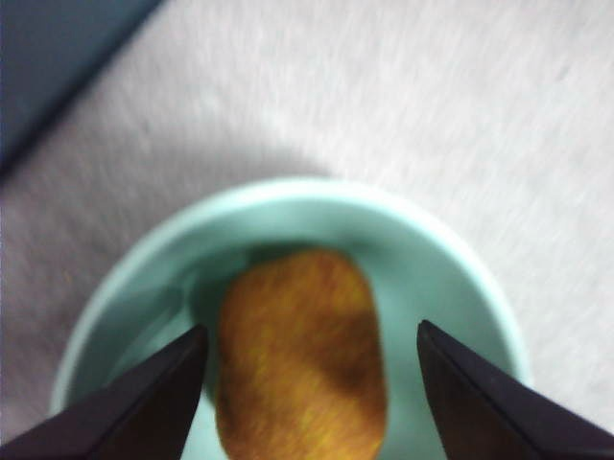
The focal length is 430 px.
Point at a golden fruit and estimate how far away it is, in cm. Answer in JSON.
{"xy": [302, 356], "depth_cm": 11.9}
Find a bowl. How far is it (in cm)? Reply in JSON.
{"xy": [451, 278], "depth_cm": 12.7}
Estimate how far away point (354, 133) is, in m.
0.178
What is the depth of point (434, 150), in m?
0.183
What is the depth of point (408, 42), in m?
0.186
